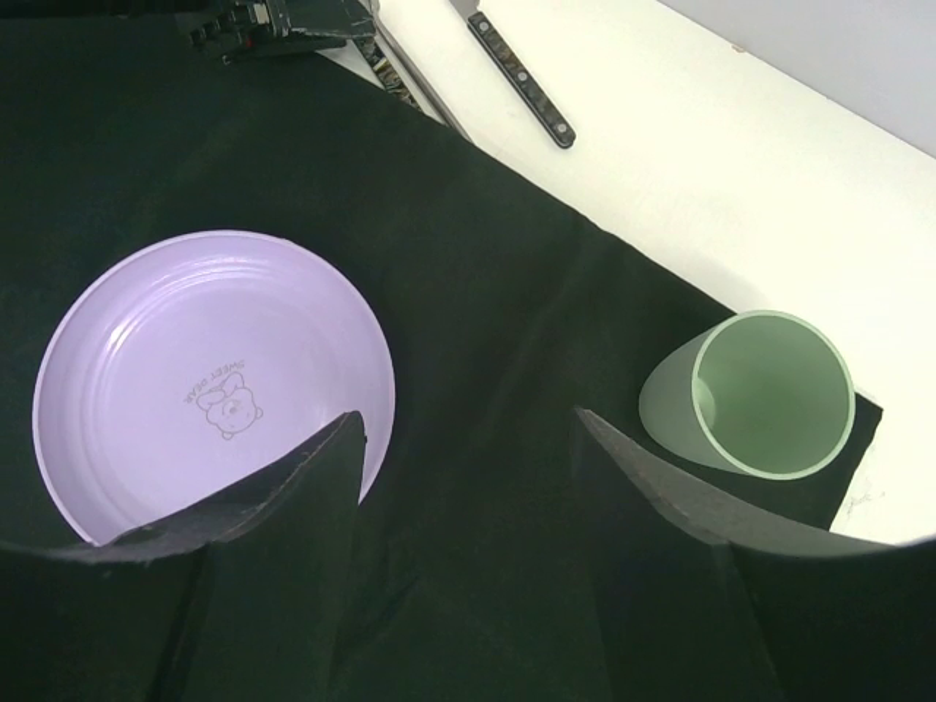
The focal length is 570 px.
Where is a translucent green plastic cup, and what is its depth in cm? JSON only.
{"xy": [752, 398], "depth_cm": 32.9}
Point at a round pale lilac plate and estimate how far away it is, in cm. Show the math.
Pixel: (220, 344)
Edges: (34, 408), (387, 348)
Span in the image = sqrt((387 - 34)^2 + (408 - 348)^2) = 358 px
Physical span ≈ 19.4 cm
Distance from the camera = focal length * physical span / span in the image = 570 * 19.4 / 358 = 30.9 cm
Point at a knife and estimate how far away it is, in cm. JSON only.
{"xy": [486, 32], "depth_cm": 39.3}
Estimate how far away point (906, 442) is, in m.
0.368
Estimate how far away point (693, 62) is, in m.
0.407
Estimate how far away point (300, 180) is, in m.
0.368
